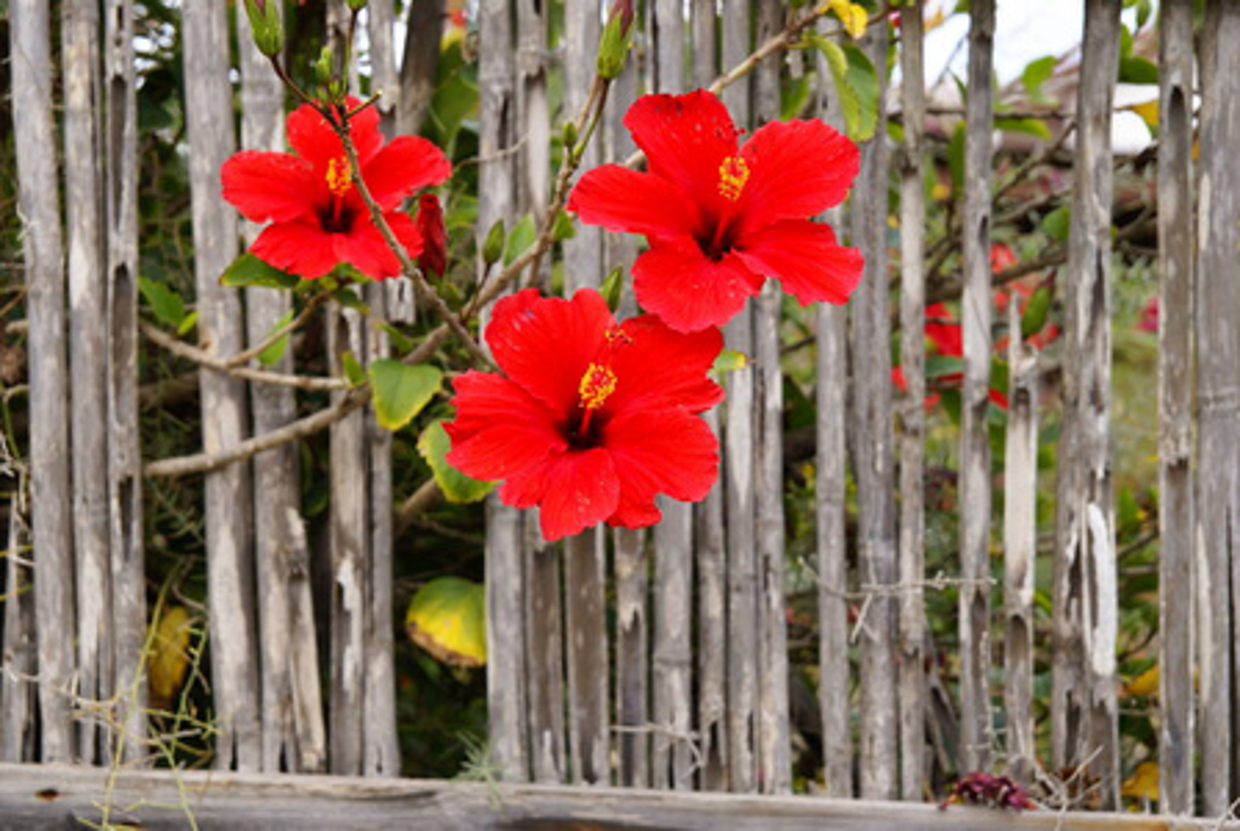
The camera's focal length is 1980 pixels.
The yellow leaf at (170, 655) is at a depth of 1.131 m.
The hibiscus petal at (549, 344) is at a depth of 0.799 m.
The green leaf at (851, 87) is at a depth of 1.020 m.
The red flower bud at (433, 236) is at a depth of 0.868 m.
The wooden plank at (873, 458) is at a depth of 1.099 m.
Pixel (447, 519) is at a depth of 1.220 m.
